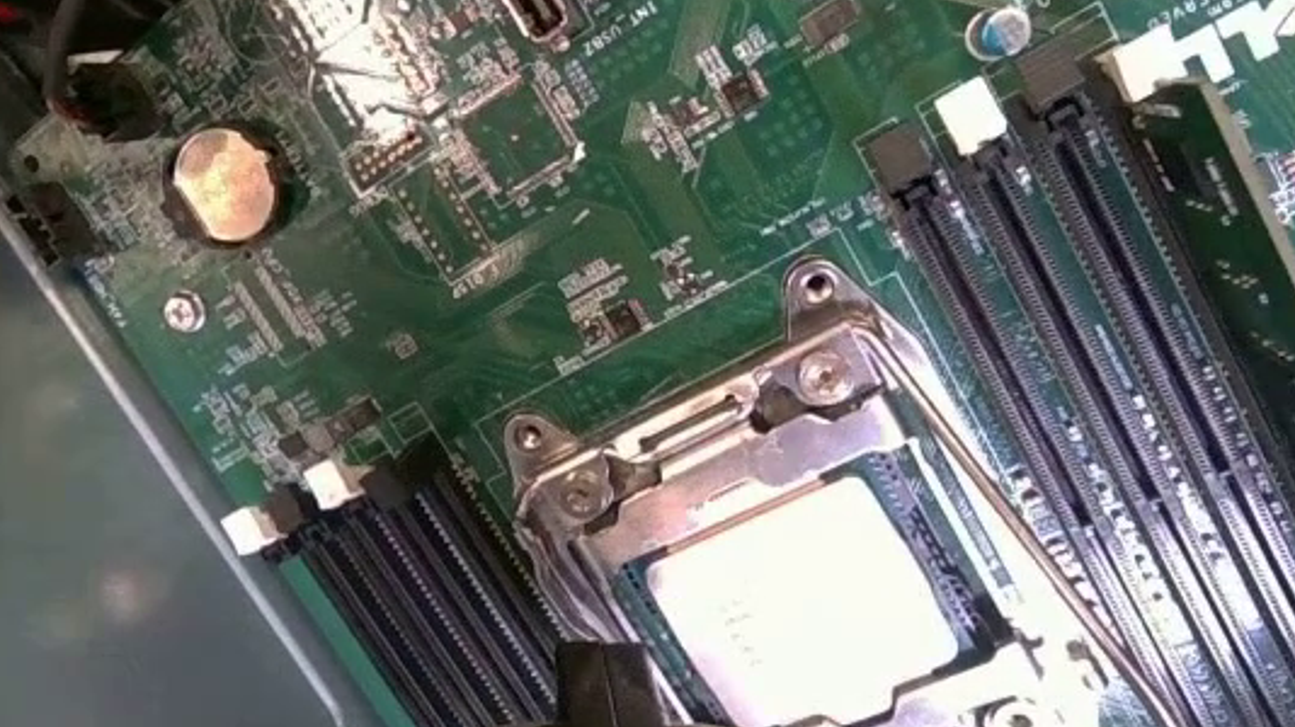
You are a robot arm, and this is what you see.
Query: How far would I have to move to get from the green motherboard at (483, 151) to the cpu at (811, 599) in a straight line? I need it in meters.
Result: 0.094 metres
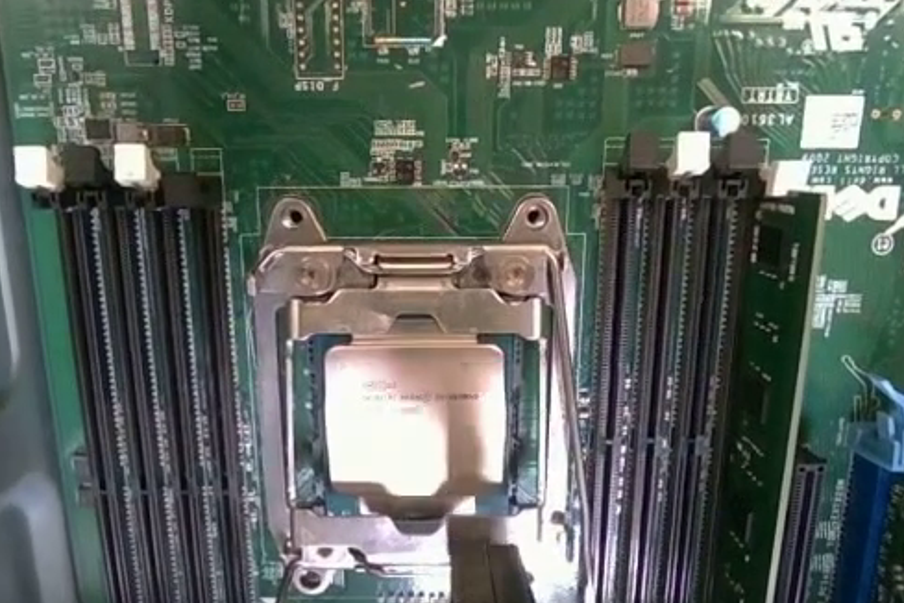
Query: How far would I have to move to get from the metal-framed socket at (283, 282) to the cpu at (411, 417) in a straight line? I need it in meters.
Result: 0.043 metres
